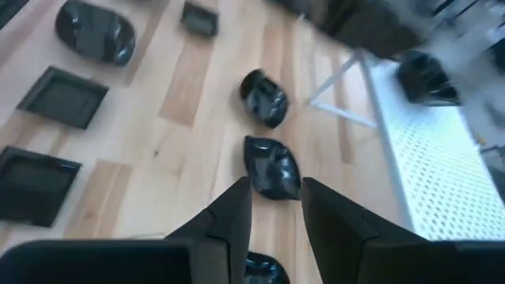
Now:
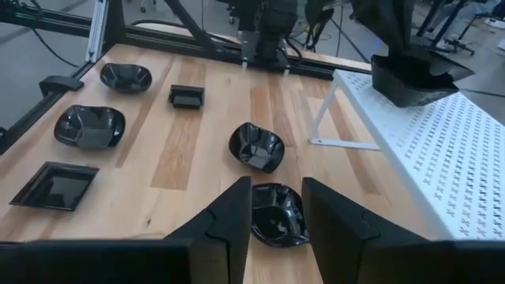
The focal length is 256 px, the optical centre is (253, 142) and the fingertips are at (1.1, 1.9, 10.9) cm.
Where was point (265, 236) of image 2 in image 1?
[256, 186]
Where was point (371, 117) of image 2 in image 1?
[382, 105]
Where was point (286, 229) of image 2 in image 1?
[276, 184]
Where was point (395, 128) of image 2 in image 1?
[399, 120]
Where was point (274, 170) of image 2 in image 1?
[275, 126]
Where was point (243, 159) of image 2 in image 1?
[249, 108]
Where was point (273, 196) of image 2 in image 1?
[271, 153]
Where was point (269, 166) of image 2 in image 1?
[272, 122]
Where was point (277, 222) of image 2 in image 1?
[271, 177]
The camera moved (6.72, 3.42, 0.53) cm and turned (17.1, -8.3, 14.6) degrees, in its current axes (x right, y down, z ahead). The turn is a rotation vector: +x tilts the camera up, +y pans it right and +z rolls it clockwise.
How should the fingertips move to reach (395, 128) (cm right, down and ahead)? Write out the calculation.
Same point in image 1: (399, 120)
Lens distortion: small
Without the rotation = (399, 120) rotated by (-17.1, 8.3, -14.6) degrees = (451, 153)
Parallax in x = 451 − 395 = 56 px
Pixels from centre = 451 − 253 = 198 px
Depth = (focal length × move right − pixels from centre × move ahead) / parallax = (256 × 6.72 − 198 × 0.53) / 56 = (1720.32 − 104.94) / 56 = 1615.38 / 56 = 28.8 cm
Right of the camera ≈ 16.1 cm
Down from the camera ≈ -1.7 cm
Offset = (right, down, depth) − fingertips = (16.1, -1.7, 28.8) − (1.1, 1.9, 10.9) = (15.0, -3.6, 17.9) cm
If I closed now, would that point be between the fingertips? no
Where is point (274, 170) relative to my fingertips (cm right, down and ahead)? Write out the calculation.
Same point in image 1: (275, 126)
Lens distortion: small
Without the rotation = (275, 126) rotated by (-17.1, 8.3, -14.6) degrees = (319, 193)
Parallax in x = 319 − 274 = 45 px
Pixels from centre = 319 − 253 = 66 px
Depth = (focal length × move right − pixels from centre × move ahead) / parallax = (256 × 6.72 − 66 × 0.53) / 45 = (1720.32 − 34.98) / 45 = 1685.34 / 45 = 37.5 cm
Right of the camera ≈ 3.1 cm
Down from the camera ≈ 3.9 cm
Offset = (right, down, depth) − fingertips = (3.1, 3.9, 37.5) − (1.1, 1.9, 10.9) = (2.0, 2.0, 26.6) cm
If I closed now, would that point be between the fingertips? no
